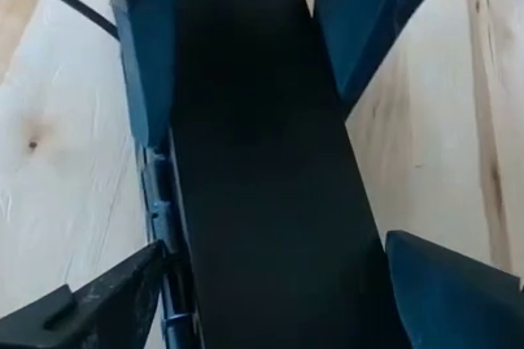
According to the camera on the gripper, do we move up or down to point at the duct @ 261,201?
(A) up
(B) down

A

